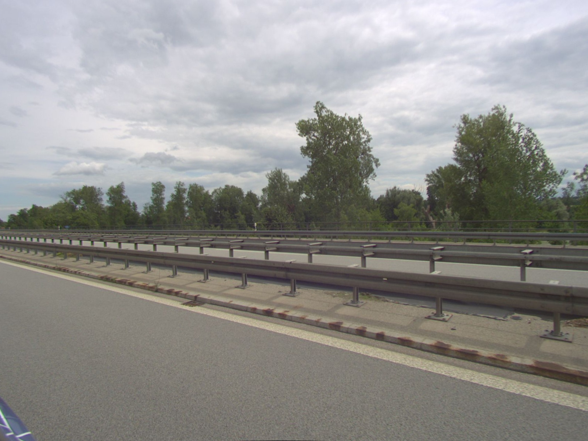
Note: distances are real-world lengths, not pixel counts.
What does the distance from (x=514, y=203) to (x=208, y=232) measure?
35323 millimetres

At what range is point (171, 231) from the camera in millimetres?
35369

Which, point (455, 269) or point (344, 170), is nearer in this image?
point (455, 269)

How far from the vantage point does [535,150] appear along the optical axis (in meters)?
43.8

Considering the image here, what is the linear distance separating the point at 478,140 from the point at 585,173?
14.0 metres

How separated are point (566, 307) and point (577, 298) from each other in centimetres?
15

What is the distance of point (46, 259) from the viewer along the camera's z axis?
597 inches

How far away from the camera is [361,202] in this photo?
50812 millimetres

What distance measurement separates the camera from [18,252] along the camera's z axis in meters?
19.1

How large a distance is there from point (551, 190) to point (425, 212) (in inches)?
605

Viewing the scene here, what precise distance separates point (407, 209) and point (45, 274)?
239 feet

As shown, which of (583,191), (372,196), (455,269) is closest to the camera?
(455,269)

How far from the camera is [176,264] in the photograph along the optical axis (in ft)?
28.0

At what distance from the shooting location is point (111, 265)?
12.0 meters

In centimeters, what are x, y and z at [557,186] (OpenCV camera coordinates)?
(3128, -394, 4437)

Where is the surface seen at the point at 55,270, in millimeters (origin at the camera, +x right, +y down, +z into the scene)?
(-8220, 1677, 12449)

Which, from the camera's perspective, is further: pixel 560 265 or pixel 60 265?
pixel 60 265

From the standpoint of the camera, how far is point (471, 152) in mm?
57980

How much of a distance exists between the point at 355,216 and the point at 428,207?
1437 centimetres

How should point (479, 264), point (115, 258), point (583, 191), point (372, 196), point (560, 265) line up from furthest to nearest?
point (372, 196)
point (583, 191)
point (115, 258)
point (479, 264)
point (560, 265)

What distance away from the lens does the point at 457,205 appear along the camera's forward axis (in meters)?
60.3

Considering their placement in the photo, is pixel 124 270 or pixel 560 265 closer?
pixel 560 265

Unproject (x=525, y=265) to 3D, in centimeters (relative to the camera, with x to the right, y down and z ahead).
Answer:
(338, 63, 545)
